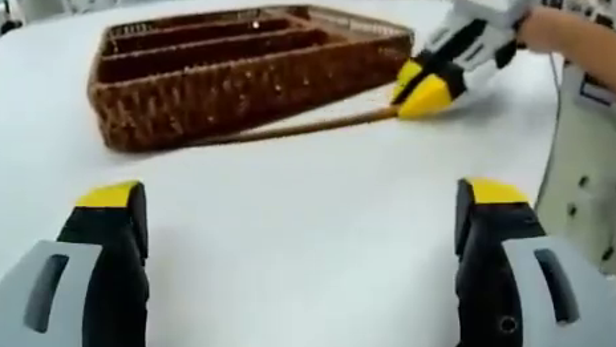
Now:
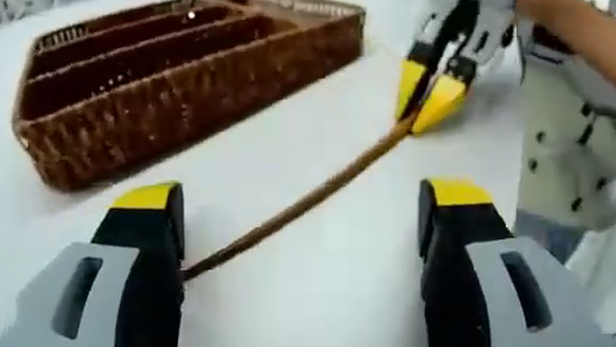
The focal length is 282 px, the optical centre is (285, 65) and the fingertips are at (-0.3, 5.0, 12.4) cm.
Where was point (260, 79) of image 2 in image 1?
[313, 83]
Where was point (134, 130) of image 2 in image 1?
[196, 110]
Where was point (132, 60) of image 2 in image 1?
[199, 53]
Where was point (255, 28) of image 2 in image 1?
[313, 40]
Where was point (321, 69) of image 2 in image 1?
[369, 81]
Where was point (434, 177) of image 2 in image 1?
[472, 177]
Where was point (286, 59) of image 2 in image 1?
[337, 67]
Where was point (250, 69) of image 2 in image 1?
[304, 73]
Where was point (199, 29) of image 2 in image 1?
[262, 36]
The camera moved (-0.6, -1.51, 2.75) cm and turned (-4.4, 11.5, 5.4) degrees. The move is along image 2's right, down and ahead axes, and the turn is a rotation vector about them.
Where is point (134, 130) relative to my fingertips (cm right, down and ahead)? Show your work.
In image 1: (196, 110)
Lens distortion: too large to triangulate
Estimated depth ≈ 14.9 cm
Right of the camera ≈ -9.1 cm
Down from the camera ≈ 3.9 cm
From the fingertips = (right, down, depth) − fingertips = (-9.1, 3.9, 14.9) − (-0.3, 5.0, 12.4) = (-8.8, -1.1, 2.5) cm
Would closing now pinch that exact spot? no
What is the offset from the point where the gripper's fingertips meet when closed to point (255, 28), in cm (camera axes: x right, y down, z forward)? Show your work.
In image 1: (313, 40)
Lens distortion: small
With the camera's turn undone = (313, 40) rotated by (4.4, -11.5, -5.4) degrees = (253, 18)
Disparity in y = 18 − 28 = -10 px
Pixels from centre = 18 − 65 = -47 px
Depth = (focal length × move down − pixels from centre × move ahead) / disparity = (282 × (-1.51) − (-47) × 2.75) / (-10) = (-425.82 − (-129.25)) / (-10) = -296.57 / (-10) = 29.7 cm
Right of the camera = (x − centre x) × depth / focal length = (255 − 285) × 29.7 / 282 = -3.2 cm
Down from the camera = (y − centre y) × depth / focal length = (28 − 65) × 29.7 / 282 = -3.9 cm
From the fingertips = (right, down, depth) − fingertips = (-3.2, -3.9, 29.7) − (-0.3, 5.0, 12.4) = (-2.9, -8.9, 17.3) cm
Would closing now pinch that exact spot? no
